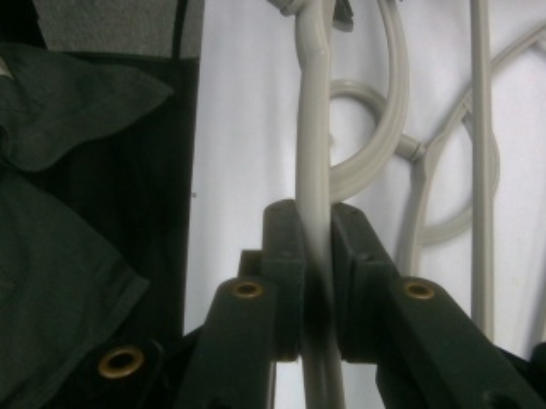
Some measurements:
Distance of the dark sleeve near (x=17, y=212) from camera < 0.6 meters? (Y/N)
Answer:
Y
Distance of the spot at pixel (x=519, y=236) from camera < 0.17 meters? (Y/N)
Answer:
N
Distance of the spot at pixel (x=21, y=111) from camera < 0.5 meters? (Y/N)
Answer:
Y
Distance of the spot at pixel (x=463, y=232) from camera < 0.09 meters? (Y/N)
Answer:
N
